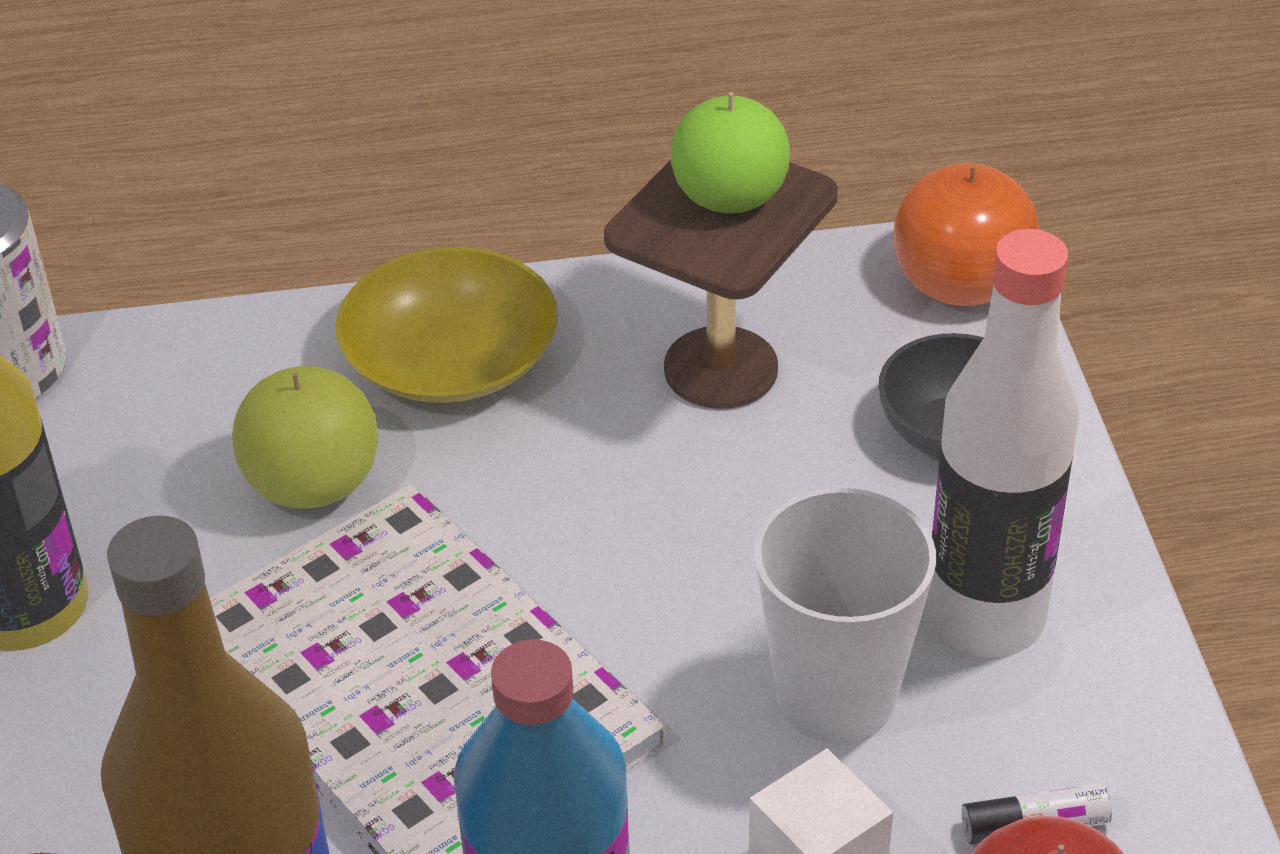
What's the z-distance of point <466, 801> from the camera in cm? 88.3cm or so.
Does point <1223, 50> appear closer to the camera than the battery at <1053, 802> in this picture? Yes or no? no
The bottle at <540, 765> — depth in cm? About 86.2cm.
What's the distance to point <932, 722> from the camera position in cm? Maybe 109.0cm.
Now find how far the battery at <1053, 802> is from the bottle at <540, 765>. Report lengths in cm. Roughly 28.4cm in a straight line.
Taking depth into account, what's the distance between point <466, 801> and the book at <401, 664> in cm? About 22.6cm, straight-line.
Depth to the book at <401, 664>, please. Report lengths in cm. I'd say 110.2cm.
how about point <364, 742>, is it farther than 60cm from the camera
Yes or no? yes
